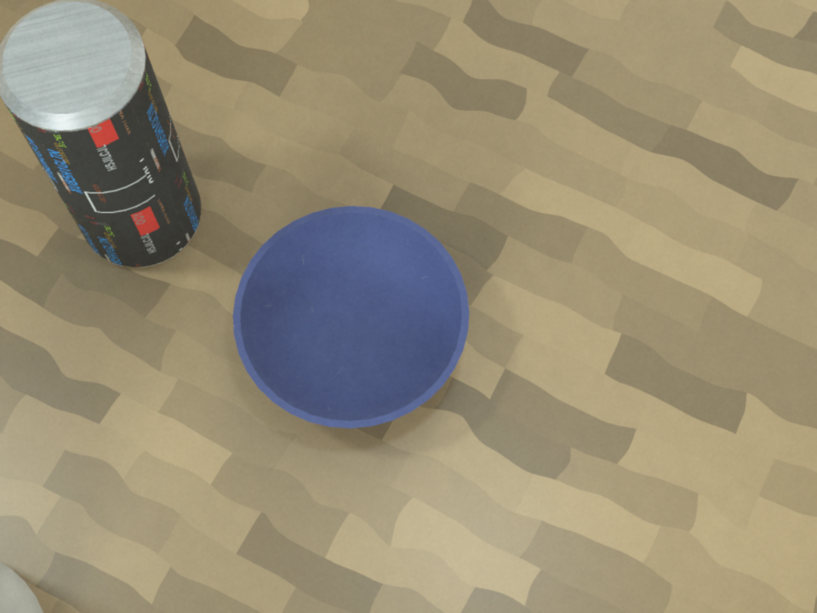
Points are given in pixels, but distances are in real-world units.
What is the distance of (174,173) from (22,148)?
4.30 inches

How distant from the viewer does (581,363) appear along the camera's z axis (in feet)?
1.88

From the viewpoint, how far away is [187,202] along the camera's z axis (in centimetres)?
56.8

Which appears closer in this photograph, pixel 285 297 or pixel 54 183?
pixel 54 183

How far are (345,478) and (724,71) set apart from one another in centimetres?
25.4

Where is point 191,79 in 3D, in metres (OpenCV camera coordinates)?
(-0.100, -0.104, 0.623)

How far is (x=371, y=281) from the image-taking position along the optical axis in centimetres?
58.3

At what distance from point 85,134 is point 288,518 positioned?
177 mm

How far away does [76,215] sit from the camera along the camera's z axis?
0.55 m

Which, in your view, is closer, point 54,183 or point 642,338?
point 54,183

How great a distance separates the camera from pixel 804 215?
595mm

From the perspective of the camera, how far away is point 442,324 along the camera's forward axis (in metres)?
0.56

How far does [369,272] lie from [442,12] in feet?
0.45

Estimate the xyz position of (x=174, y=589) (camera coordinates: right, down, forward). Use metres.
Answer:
(-0.093, 0.113, 0.542)

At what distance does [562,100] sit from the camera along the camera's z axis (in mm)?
617

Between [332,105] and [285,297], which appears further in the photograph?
[332,105]

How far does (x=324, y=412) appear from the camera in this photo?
54.7 centimetres

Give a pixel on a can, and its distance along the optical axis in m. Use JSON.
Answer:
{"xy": [101, 129], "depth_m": 0.474}
